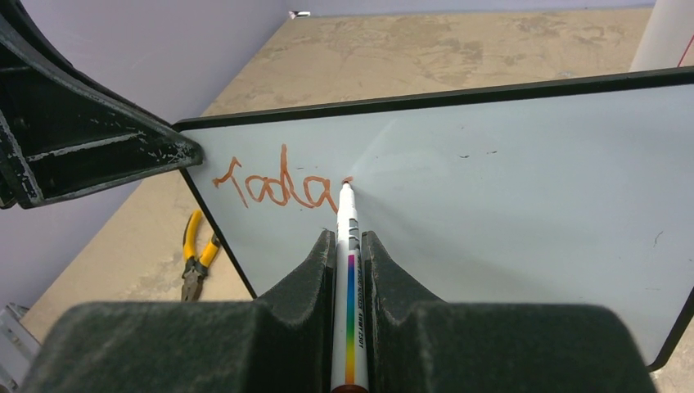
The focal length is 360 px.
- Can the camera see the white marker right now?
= yes
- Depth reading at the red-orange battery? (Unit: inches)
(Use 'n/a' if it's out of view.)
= n/a
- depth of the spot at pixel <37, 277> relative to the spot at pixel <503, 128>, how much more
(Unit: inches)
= 13.6
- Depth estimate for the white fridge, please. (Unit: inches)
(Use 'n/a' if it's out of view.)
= n/a
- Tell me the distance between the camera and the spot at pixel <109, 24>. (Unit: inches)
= 20.2
